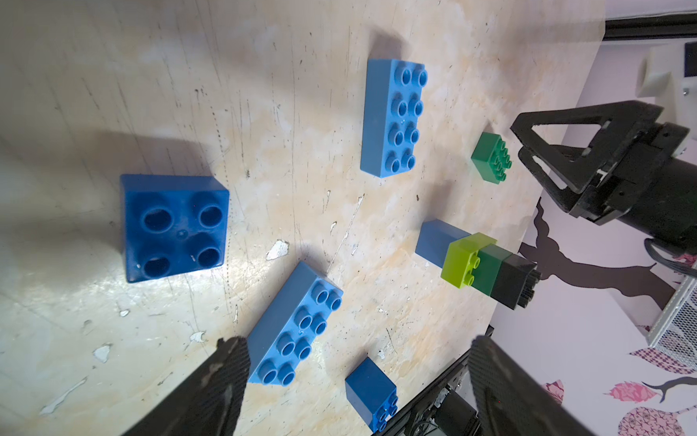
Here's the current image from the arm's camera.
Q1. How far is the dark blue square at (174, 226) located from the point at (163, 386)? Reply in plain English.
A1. Roughly 90 mm in a straight line.

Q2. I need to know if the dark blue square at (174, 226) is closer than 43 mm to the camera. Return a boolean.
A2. False

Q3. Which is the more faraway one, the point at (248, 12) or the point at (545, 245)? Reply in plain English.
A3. That would be the point at (545, 245).

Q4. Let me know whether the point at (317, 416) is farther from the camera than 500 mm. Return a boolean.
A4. False

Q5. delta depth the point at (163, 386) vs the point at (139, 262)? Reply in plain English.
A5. 46 mm, approximately.

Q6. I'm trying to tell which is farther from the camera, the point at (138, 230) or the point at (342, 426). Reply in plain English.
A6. The point at (342, 426) is the more distant one.

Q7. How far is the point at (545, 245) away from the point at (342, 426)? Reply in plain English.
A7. Around 652 mm.

